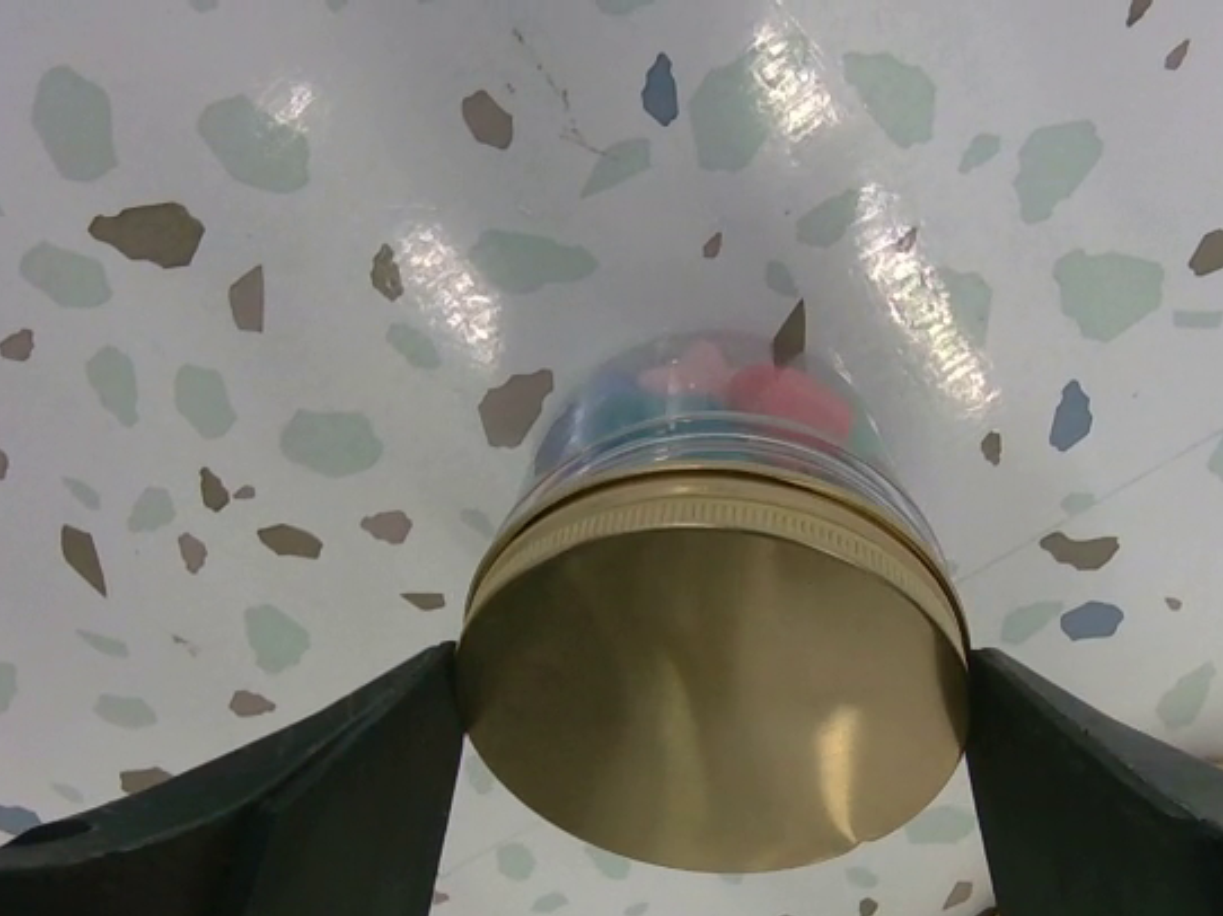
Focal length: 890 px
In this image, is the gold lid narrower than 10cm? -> yes
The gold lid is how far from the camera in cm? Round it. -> 13cm
